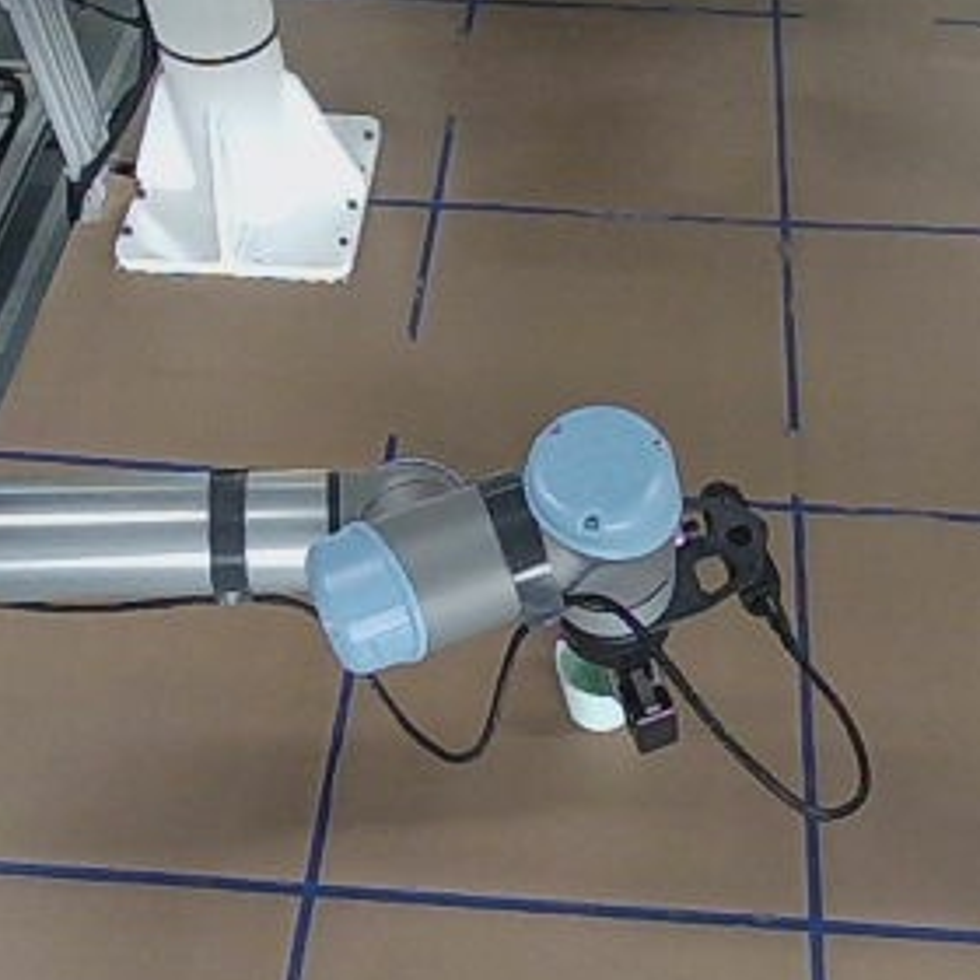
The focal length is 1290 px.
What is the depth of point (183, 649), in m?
1.148
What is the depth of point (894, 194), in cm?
149.8
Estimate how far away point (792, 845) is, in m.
1.043
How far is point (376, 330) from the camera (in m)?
1.370
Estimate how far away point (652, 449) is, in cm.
63.9
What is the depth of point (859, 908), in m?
1.014
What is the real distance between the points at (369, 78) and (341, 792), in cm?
95.7
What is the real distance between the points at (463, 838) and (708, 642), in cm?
27.9
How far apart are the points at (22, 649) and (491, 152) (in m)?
0.782
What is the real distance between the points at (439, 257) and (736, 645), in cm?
57.0
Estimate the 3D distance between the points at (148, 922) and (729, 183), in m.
1.013
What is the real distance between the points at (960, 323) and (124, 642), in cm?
90.8
